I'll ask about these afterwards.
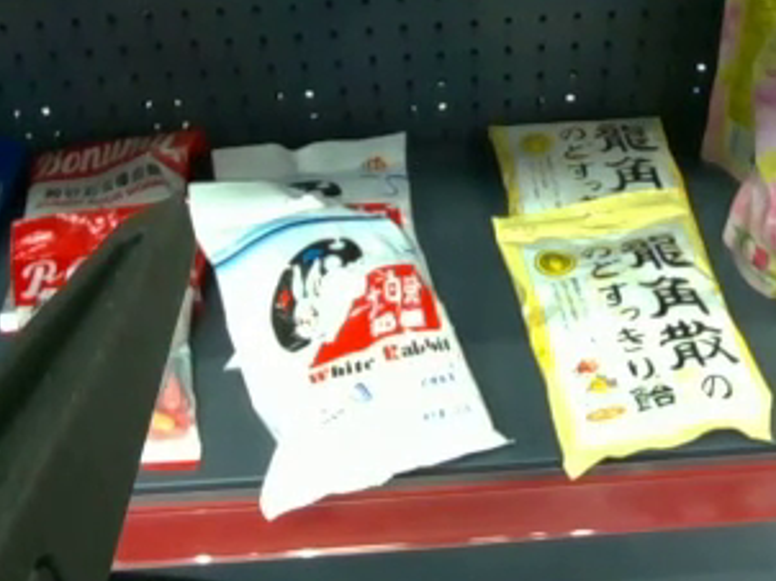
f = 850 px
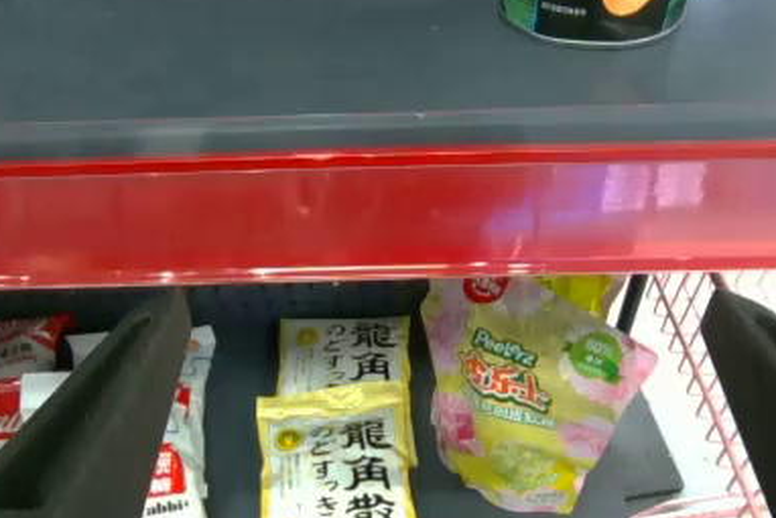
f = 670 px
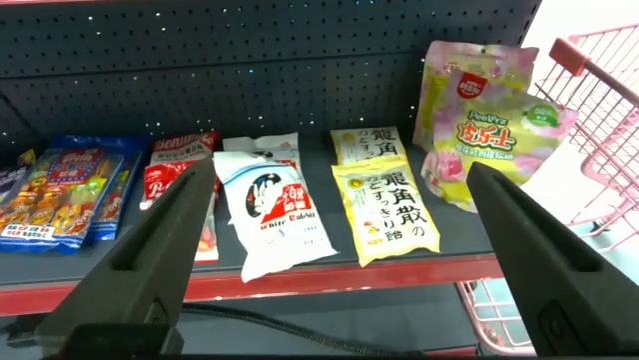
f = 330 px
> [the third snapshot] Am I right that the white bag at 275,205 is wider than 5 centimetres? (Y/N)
Y
